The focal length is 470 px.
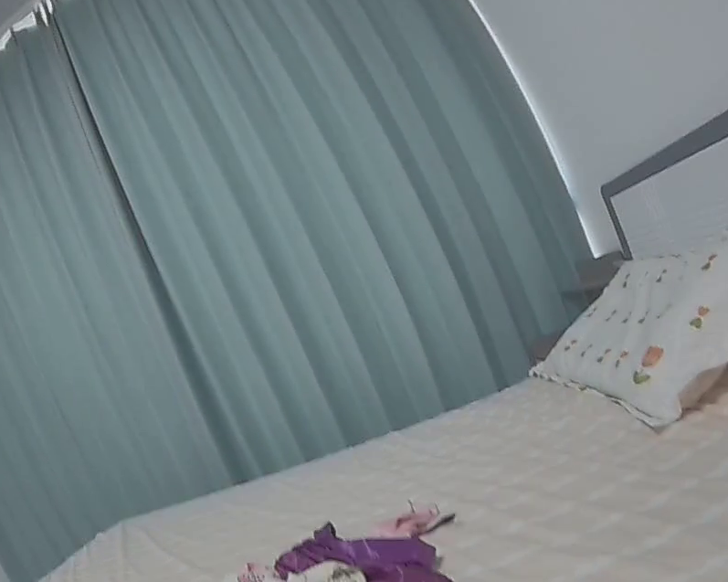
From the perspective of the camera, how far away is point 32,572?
1.86 m

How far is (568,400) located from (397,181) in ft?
3.45

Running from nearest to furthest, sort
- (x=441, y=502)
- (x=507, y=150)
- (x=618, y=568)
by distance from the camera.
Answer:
(x=618, y=568) → (x=441, y=502) → (x=507, y=150)

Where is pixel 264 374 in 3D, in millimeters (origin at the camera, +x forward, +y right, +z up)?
(1813, -388, -320)

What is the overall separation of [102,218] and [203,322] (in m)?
0.66

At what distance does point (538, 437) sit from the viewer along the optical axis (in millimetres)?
911

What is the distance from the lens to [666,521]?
1.573 feet

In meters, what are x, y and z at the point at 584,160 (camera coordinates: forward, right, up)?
(1.525, 0.713, 0.439)

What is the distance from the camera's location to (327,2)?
1852 millimetres

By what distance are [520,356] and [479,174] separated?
0.69 meters

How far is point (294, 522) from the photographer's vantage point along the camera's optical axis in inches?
36.43

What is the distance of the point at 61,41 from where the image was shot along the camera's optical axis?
6.409ft

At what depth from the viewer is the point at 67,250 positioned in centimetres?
189.8

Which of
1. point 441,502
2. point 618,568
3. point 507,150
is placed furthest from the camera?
point 507,150

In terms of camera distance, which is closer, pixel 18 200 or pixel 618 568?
pixel 618 568

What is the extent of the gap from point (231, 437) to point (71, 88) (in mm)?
1774

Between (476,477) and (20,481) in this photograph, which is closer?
(476,477)

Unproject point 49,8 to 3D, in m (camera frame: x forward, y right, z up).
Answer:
(1.961, -1.467, 1.516)

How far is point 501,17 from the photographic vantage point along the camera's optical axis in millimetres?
1623

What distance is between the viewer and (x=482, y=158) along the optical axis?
5.894 ft

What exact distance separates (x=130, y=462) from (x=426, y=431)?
137.5 cm

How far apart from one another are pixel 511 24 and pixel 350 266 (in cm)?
102.8

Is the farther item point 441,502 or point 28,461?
point 28,461
